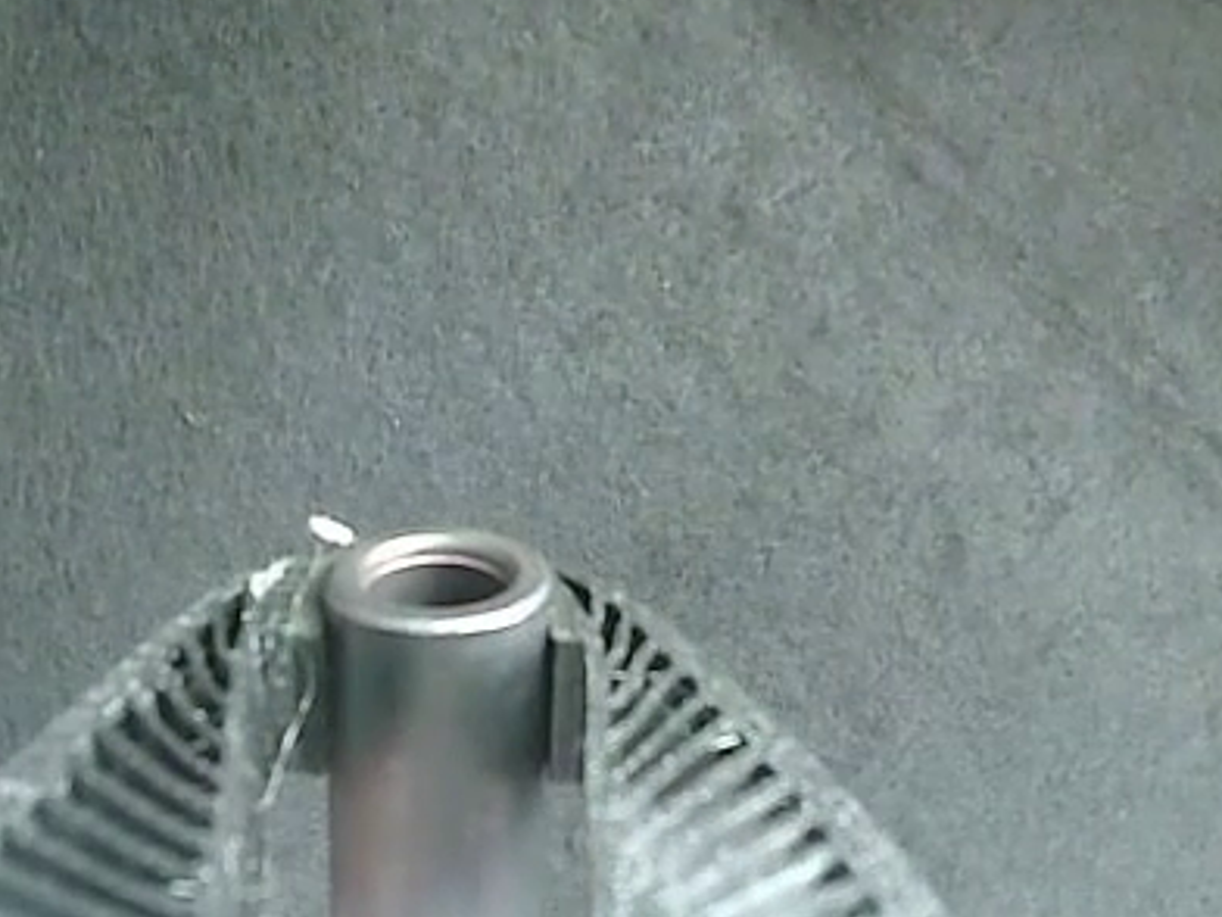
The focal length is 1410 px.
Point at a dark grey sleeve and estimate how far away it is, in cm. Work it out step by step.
Location: (431, 775)
Endpoints: (324, 763), (545, 767)
Size in the image = √((545 - 324)² + (767 - 763)²) = 221 px
Actual size ≈ 1.9 cm
Depth = focal length · actual size / size in the image = 1410 · 1.9 / 221 = 12.1 cm
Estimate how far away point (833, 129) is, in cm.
27.0
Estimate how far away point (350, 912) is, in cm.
12.9
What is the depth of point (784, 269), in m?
0.264
